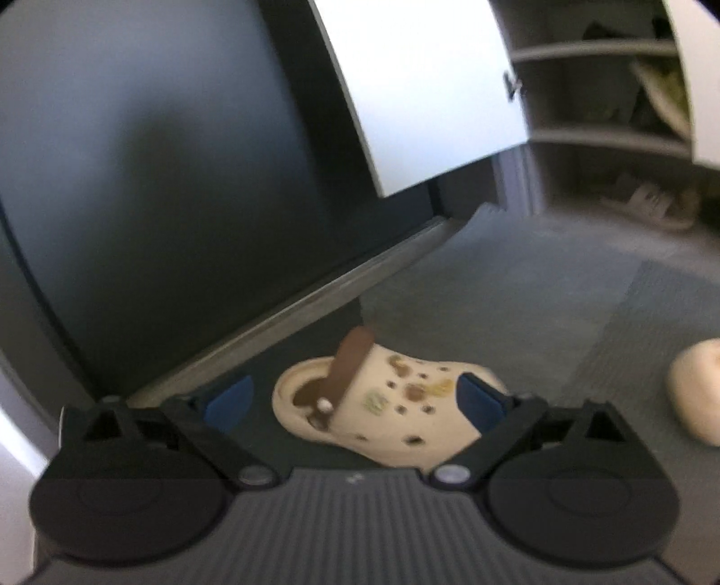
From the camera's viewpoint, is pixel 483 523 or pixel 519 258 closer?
pixel 483 523

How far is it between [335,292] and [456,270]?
0.224 metres

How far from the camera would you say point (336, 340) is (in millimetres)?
498

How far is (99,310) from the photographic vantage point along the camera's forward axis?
18.43 inches

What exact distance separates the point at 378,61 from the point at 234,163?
11.74 inches

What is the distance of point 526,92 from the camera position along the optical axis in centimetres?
53.8

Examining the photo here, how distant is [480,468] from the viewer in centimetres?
6.1

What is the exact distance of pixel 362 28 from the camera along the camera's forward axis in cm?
37.3

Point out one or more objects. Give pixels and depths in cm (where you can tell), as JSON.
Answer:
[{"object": "white cabinet door", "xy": [423, 90], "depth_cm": 44.9}, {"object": "dark panel", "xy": [157, 179], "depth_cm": 46.6}, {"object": "cream clog", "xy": [386, 400]}]

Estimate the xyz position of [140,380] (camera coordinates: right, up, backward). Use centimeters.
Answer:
(-44.1, -16.7, -53.9)

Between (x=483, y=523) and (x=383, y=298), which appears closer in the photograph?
(x=483, y=523)

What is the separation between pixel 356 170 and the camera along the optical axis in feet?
2.115

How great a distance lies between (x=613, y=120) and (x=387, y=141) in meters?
0.639

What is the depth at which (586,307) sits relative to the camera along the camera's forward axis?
38.7 centimetres

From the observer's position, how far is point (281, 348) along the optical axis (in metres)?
0.513

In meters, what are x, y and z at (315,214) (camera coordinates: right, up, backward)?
(-0.092, 0.157, -0.633)

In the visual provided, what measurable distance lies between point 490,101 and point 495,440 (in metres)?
0.624

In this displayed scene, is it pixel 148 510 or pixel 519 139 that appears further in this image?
pixel 519 139
